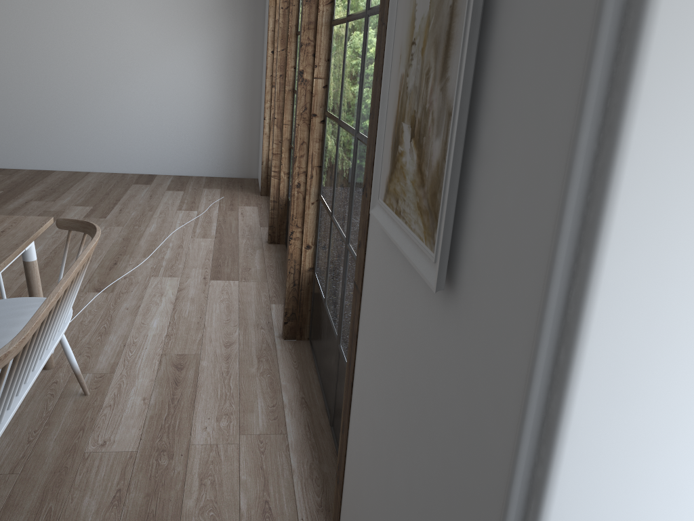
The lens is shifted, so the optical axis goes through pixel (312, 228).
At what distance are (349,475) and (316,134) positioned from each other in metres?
1.92

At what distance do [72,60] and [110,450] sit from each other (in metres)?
5.80

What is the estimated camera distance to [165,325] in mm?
3449

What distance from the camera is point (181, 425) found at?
2.55m

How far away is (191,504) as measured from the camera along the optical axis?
2.11 meters

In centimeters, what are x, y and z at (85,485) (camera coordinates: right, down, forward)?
(-82, 93, 217)

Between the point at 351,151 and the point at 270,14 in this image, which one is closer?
the point at 351,151

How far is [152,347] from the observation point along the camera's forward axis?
3190 millimetres

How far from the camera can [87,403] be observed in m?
2.66

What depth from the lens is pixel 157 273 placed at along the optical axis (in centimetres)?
423

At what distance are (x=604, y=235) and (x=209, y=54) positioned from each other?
23.4 feet

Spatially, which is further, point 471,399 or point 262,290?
point 262,290

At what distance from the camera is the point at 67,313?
2.38 m

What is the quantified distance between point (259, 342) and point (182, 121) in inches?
183

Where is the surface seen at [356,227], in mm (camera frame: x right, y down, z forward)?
(162, -3, 2215)

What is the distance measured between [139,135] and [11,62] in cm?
162

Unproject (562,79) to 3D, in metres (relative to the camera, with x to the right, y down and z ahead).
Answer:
(0.24, -0.14, 0.58)

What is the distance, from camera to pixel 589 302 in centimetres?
54

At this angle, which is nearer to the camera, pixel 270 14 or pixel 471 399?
pixel 471 399

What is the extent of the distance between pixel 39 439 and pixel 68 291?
71 cm

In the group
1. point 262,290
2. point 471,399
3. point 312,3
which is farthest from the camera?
point 262,290

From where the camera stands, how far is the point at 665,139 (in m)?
0.51

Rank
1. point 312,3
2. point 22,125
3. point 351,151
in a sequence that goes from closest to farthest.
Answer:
point 351,151 < point 312,3 < point 22,125
